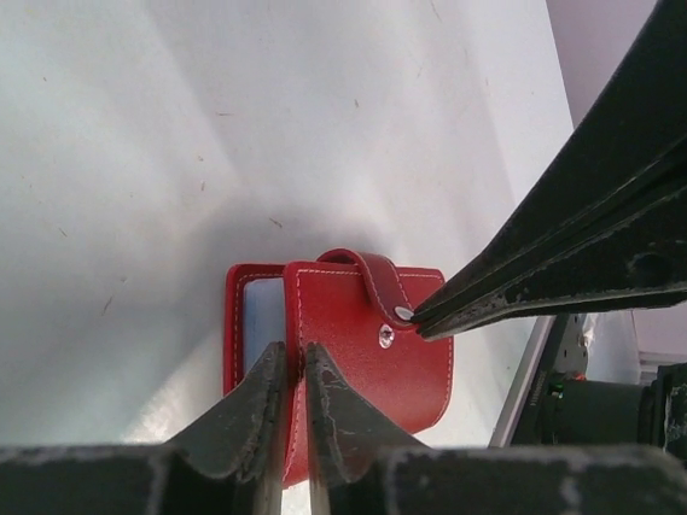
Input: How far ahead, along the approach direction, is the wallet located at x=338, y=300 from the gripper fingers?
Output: 23 mm.
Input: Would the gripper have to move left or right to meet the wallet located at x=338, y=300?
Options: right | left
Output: right
